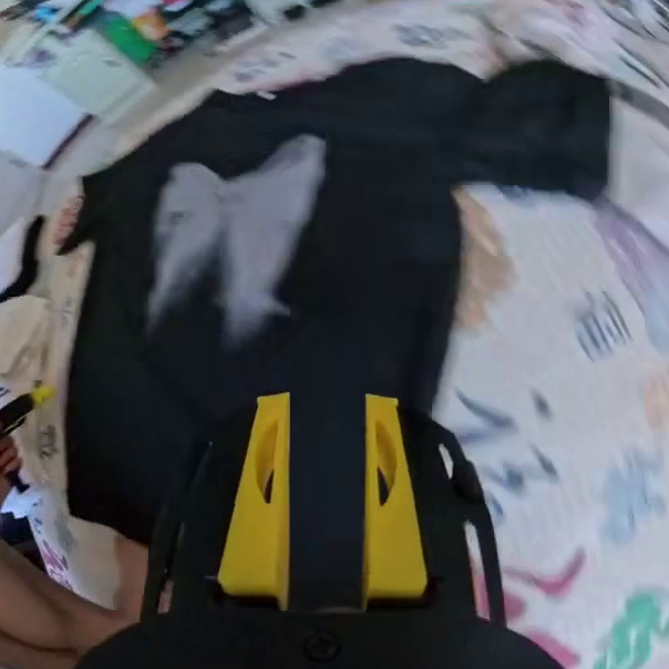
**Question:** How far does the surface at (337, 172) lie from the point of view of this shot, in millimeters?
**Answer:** 315 mm

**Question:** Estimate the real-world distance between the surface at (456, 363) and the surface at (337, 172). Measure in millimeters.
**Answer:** 228 mm

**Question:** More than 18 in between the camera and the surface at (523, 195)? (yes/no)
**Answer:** No

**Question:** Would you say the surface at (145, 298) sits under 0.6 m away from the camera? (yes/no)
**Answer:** Yes

